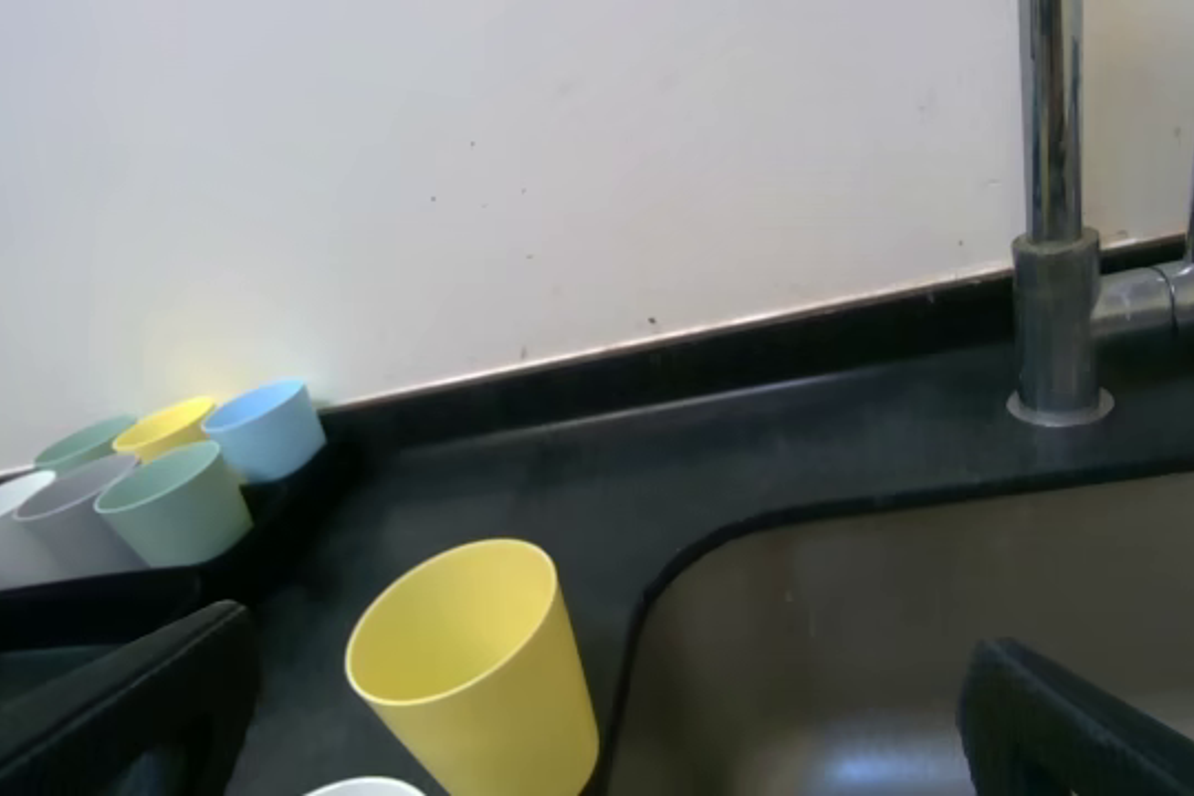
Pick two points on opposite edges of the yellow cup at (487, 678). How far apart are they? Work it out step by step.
Real size ≈ 6.8 cm
Opposite edges: (375, 709), (578, 654)
Size in pixels = √((578 - 375)² + (709 - 654)²) = 210 px
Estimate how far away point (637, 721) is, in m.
0.302
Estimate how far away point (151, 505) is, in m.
0.418
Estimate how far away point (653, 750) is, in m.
0.303
